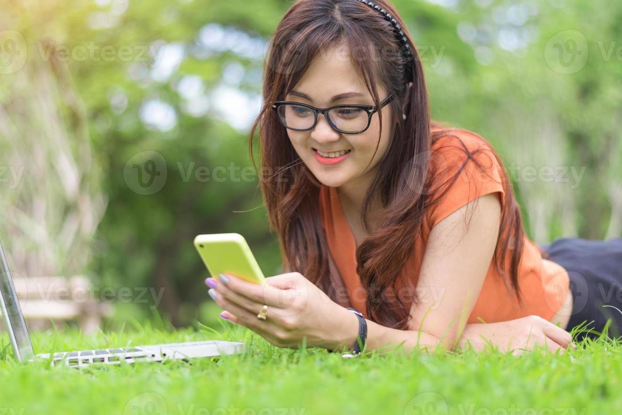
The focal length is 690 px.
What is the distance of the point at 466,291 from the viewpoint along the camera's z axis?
2.47 metres

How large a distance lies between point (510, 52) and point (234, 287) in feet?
69.9

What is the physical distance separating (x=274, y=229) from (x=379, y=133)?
2.81 ft

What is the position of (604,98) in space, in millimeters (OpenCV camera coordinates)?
(8734, -3240, 20354)

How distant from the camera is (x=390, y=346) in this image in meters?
2.30

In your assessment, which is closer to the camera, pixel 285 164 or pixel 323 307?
pixel 323 307

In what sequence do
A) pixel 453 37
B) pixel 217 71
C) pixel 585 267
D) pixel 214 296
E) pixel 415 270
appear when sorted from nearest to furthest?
pixel 214 296, pixel 415 270, pixel 585 267, pixel 217 71, pixel 453 37

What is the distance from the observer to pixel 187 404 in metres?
1.54

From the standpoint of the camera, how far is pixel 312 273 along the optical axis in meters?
2.99

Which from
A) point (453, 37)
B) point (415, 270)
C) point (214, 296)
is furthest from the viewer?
point (453, 37)

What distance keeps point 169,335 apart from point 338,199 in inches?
40.0

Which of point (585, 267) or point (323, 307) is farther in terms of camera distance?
point (585, 267)

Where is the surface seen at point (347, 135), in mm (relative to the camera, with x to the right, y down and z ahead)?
(134, -261, 2518)

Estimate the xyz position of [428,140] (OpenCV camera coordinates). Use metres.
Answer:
(0.45, -0.26, 2.66)

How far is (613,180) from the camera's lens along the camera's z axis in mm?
21732

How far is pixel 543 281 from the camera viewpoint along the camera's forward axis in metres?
3.06

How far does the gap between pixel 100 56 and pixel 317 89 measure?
35.5 feet

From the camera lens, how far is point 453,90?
18.8 metres

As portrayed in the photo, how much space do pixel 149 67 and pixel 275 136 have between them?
1180cm

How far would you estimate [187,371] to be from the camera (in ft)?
6.36

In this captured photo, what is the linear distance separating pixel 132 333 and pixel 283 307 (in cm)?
156

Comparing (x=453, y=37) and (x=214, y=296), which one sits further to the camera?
(x=453, y=37)

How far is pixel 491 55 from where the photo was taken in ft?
72.2
